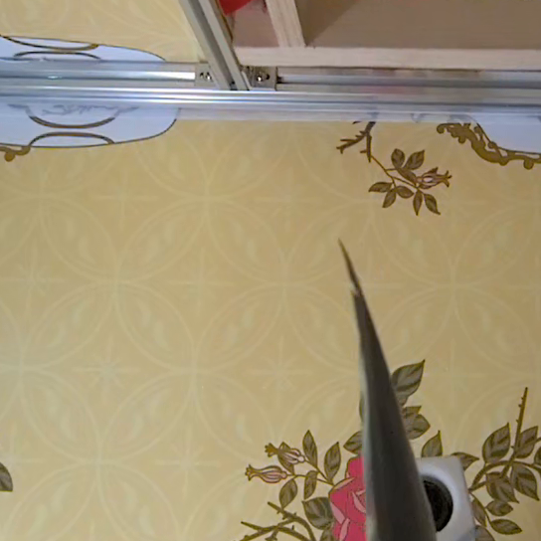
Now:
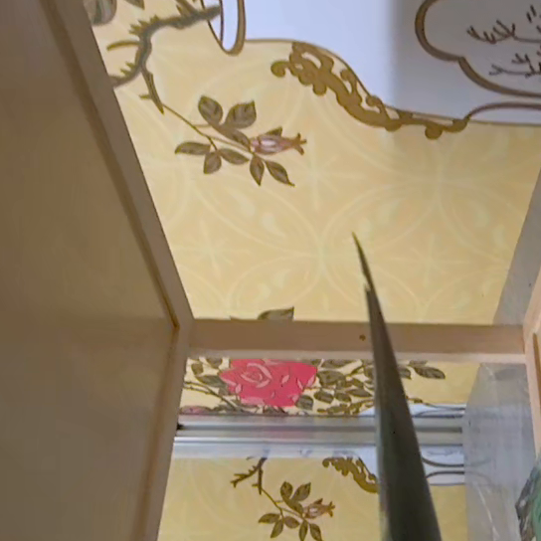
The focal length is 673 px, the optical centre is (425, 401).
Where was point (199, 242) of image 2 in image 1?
out of view
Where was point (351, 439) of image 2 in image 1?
[469, 99]
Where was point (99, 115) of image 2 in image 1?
out of view
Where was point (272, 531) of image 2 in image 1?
[384, 201]
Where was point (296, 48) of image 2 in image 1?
out of view
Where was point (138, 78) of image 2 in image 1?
out of view
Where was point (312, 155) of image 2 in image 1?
out of view
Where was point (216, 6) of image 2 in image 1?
out of view
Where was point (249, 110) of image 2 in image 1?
out of view
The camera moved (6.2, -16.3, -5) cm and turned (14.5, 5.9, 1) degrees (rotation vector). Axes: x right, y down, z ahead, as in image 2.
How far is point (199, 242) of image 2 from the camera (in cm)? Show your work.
In image 1: out of view, so can't triangulate
Depth: about 56.2 cm
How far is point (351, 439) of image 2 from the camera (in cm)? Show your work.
In image 1: (469, 99)
Lens distortion: small, but non-square pixels can throw off triangulation
Depth: about 85.8 cm
